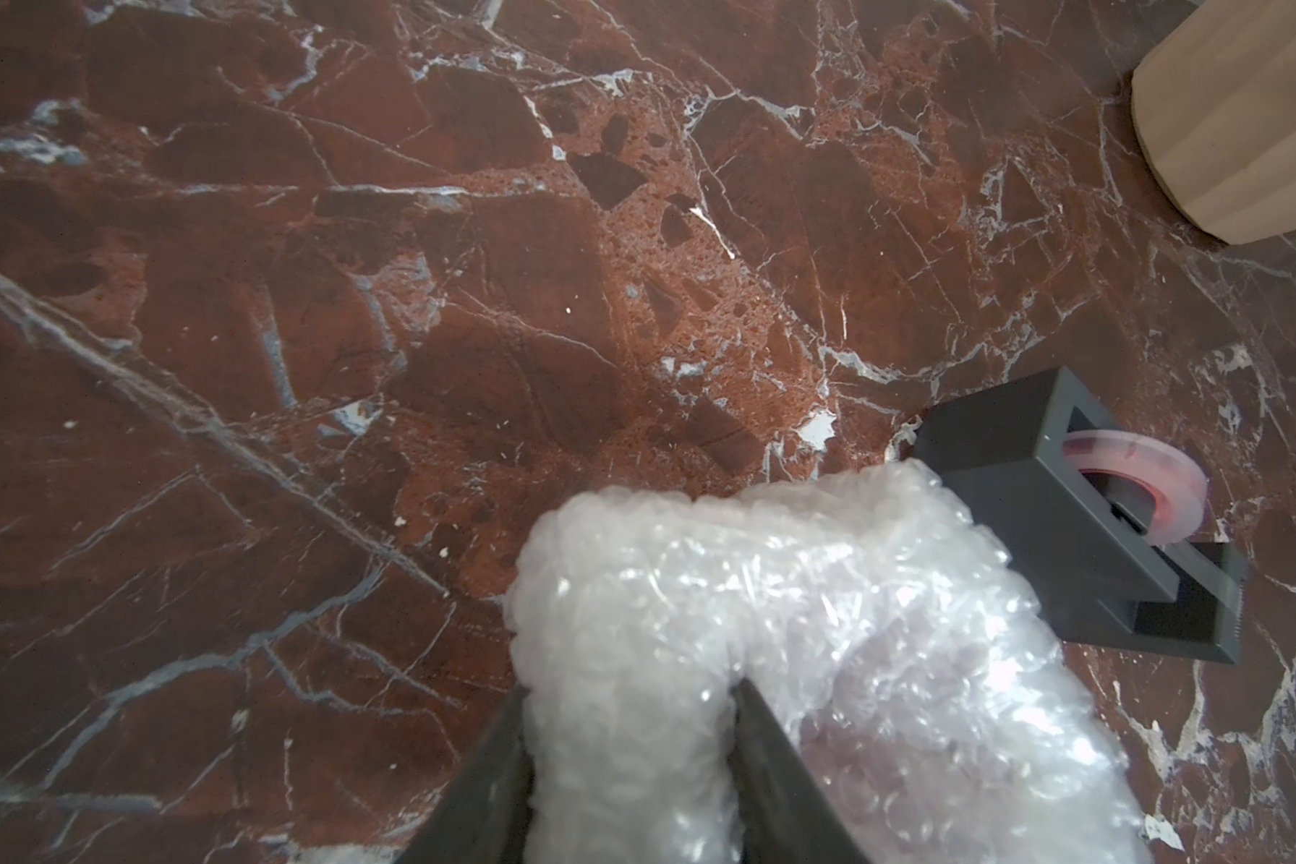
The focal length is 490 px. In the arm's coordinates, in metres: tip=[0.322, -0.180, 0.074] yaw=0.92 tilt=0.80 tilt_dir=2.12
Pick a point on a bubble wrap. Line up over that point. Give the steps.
Bubble wrap: pixel (1004, 748)
Spot straight below the gripper: (632, 706)
Error right in the picture ≈ 0.066 m
Error up in the picture ≈ -0.008 m
Picture right, in the arm's axes = (cos(yaw), sin(yaw)) = (cos(0.92), sin(0.92)) = (0.606, 0.796)
Picture up, in the arm's axes = (-sin(yaw), cos(yaw)) = (-0.796, 0.606)
Move = error right × picture right + error up × picture up = 0.066 × (0.606, 0.796) + (-0.008) × (-0.796, 0.606) = (0.046, 0.048) m
Target = tip + move = (0.322, -0.180) + (0.046, 0.048) = (0.368, -0.132) m
Length of the move = √(0.046² + 0.048²) = 0.066 m
Lined up before moving (within 0.02 m)? 0.066 ≥ 0.02, so no
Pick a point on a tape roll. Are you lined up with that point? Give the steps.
Tape roll: pixel (1119, 453)
Spot straight below the gripper: (632, 706)
Error right in the picture ≈ 0.183 m
Error up in the picture ≈ 0.060 m
Picture right, in the arm's axes = (cos(yaw), sin(yaw)) = (cos(0.92), sin(0.92)) = (0.606, 0.796)
Picture up, in the arm's axes = (-sin(yaw), cos(yaw)) = (-0.796, 0.606)
Move = error right × picture right + error up × picture up = 0.183 × (0.606, 0.796) + 0.060 × (-0.796, 0.606) = (0.063, 0.182) m
Target = tip + move = (0.322, -0.180) + (0.063, 0.182) = (0.385, 0.002) m
Length of the move = √(0.063² + 0.182²) = 0.193 m
Lined up (within 0.02 m)? 0.193 ≥ 0.02, so no
